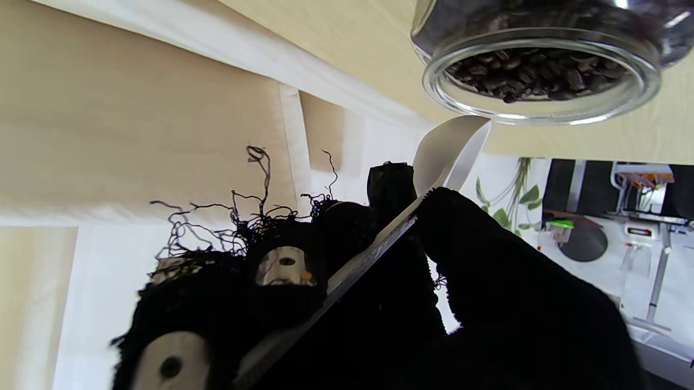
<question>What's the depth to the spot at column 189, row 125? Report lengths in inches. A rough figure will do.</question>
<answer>14in from the camera.</answer>
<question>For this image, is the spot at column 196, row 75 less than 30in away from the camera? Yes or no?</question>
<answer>yes</answer>
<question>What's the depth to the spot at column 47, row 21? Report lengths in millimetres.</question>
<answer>Roughly 282mm.</answer>
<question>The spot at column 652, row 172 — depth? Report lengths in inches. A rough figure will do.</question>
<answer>About 73in.</answer>
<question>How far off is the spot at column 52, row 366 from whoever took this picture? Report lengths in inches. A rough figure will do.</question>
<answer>I'd say 11in.</answer>
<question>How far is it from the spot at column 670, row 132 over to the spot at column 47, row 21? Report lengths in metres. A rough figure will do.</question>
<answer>0.82m</answer>
